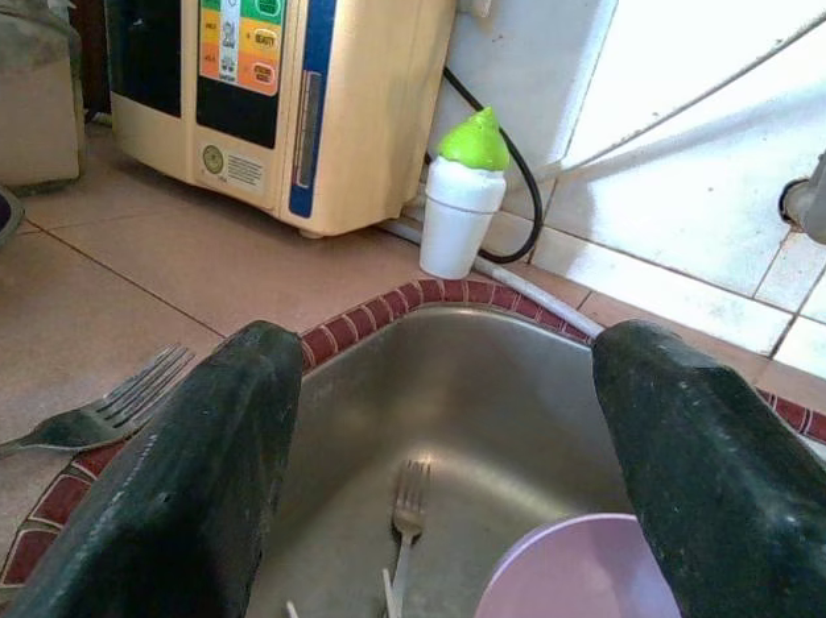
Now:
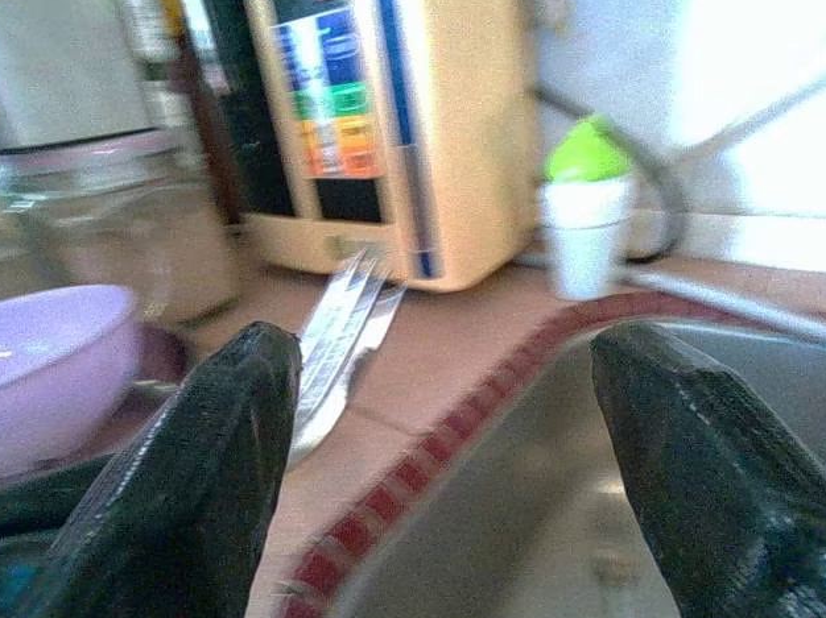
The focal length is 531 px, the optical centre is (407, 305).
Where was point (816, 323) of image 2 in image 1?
hidden
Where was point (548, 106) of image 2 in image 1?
[453, 91]
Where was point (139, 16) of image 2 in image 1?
out of view
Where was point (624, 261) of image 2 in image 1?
[483, 255]
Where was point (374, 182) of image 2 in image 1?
[268, 100]
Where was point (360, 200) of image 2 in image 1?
[249, 115]
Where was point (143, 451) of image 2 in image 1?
on the gripper
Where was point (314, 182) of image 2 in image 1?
[205, 81]
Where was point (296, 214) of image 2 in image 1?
[175, 111]
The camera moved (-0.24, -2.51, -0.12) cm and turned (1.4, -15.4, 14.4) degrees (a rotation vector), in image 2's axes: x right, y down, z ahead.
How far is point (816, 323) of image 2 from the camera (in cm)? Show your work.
In image 1: hidden, so can't triangulate
Estimated depth ≈ 29.8 cm
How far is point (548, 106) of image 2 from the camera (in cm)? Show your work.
In image 1: (453, 91)
Lens distortion: small
Corrected for the turn = (453, 91) rotated by (-1.4, 15.4, -14.4) degrees = (544, 73)
Shift in y = 73 − 106 = -33 px
Pixels from centre = 73 − 305 = -232 px
Depth = (focal length × move down − pixels from centre × move ahead) / shift = (531 × (-2.51) − (-232) × (-0.12)) / (-33) = (-1332.81 − 27.84) / (-33) = -1360.65 / (-33) = 41.2 cm
